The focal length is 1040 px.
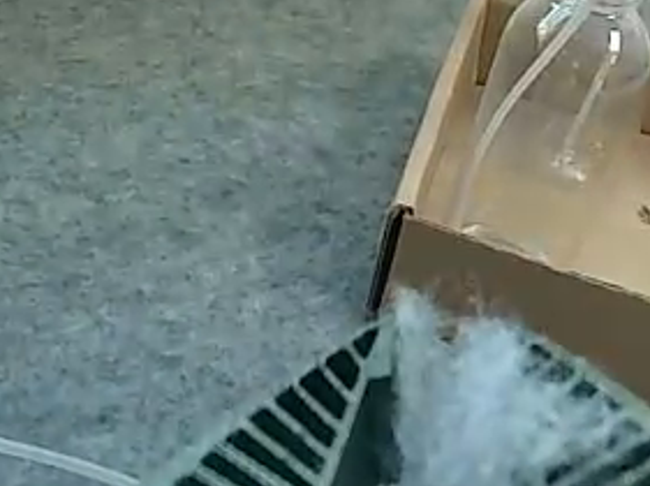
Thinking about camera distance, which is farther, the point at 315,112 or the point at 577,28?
the point at 315,112

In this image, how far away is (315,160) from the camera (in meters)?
0.360

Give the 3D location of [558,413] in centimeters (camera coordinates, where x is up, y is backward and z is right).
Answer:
(-1.8, -10.9, 2.4)

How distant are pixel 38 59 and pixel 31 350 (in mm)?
138

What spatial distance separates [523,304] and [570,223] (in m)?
0.078

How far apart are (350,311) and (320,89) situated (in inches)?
4.64

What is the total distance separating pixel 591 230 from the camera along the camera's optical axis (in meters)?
0.351

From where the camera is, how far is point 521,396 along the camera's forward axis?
0.111 m

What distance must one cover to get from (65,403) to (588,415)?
184 millimetres

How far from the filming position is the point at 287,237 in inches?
12.88

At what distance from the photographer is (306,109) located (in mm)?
382

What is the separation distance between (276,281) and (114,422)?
0.222ft

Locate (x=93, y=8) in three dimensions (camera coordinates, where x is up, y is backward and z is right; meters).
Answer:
(0.090, -0.410, -0.088)

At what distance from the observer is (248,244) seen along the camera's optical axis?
1.054 feet

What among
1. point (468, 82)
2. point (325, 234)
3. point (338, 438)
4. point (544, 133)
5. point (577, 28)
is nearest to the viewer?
point (338, 438)

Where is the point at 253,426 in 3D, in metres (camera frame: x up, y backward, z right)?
(-0.019, -0.112, -0.007)

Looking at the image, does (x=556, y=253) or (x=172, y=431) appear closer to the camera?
(x=172, y=431)

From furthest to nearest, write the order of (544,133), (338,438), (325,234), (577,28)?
(325,234)
(544,133)
(577,28)
(338,438)

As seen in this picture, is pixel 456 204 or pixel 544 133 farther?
pixel 456 204

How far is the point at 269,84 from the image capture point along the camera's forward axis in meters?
0.391

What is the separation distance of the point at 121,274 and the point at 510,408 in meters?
0.207

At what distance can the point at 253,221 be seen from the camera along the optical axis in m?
0.330

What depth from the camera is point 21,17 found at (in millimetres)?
395
